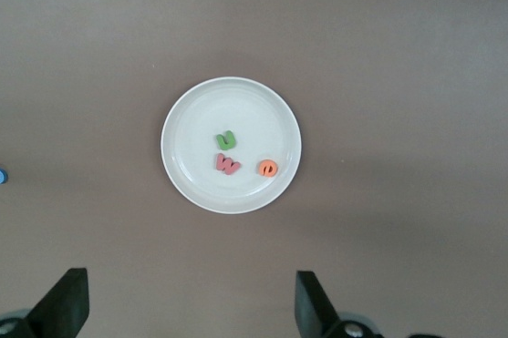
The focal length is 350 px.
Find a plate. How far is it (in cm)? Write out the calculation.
Pixel: (237, 105)
Edges: (160, 145), (300, 145)
Span in the image = 300 - 160 = 140 px
Actual span ≈ 19.8 cm
Distance = focal length · actual span / span in the image = 350 · 19.8 / 140 = 49.5 cm
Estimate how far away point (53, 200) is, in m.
0.57
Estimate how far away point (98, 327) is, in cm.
61.7
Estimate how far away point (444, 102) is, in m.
0.49
